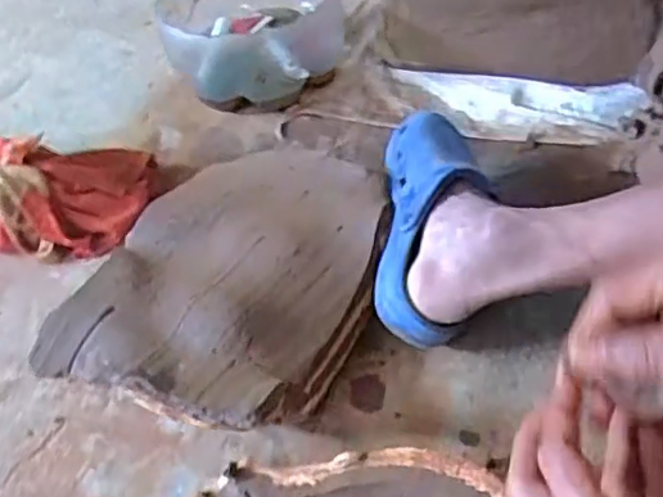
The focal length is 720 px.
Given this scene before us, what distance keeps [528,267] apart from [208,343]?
0.920ft

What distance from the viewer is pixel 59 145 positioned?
0.992 meters

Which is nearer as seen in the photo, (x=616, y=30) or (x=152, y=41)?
(x=616, y=30)

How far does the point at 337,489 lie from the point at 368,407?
11.4cm

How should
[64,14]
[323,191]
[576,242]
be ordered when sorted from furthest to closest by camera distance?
[64,14]
[323,191]
[576,242]

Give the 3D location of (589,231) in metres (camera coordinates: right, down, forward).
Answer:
(0.206, -0.013, 0.579)

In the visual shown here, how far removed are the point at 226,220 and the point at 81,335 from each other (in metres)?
0.175

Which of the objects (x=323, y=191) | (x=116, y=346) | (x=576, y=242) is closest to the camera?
(x=576, y=242)

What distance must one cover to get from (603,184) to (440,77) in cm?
25.9

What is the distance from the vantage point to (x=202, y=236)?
715 millimetres

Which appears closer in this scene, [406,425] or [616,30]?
[406,425]

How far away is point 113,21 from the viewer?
45.84 inches

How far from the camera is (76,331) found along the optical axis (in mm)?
660

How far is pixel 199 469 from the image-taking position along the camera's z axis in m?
0.630

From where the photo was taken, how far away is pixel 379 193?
0.706 meters

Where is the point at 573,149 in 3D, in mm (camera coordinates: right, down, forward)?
(278, -114, 828)

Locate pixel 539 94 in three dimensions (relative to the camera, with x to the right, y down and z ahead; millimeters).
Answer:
(250, -186, 868)

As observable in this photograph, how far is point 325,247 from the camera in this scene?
69.5 cm

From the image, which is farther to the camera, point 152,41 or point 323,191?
point 152,41

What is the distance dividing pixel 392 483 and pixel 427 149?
1.072 ft

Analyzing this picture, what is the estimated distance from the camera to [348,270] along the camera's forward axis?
0.684 meters

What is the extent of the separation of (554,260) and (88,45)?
2.730 feet

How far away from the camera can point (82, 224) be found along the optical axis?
2.652 ft
